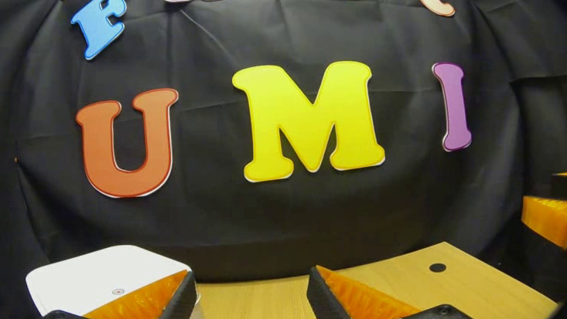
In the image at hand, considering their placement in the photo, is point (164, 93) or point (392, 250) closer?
point (164, 93)

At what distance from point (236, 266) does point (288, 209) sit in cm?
22.4

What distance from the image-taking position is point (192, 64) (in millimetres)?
554

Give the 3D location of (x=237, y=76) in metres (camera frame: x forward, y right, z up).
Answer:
(0.546, -0.105, 0.225)

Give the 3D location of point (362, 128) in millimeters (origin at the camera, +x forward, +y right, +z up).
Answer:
(563, 188, 84)

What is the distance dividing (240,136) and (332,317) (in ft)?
1.61

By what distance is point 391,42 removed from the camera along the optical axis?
0.62m

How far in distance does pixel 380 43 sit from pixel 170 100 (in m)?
0.60

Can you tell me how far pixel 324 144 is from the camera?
0.55 meters

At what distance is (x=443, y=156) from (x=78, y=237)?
107.1cm

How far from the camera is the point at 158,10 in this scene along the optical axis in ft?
1.83

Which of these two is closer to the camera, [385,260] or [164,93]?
[164,93]

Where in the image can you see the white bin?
(102, 276)

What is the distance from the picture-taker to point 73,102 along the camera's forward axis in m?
0.50

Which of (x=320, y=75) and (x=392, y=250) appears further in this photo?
(x=392, y=250)

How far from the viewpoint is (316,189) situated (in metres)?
0.56

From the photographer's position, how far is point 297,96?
550 millimetres

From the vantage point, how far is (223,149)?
1.782ft
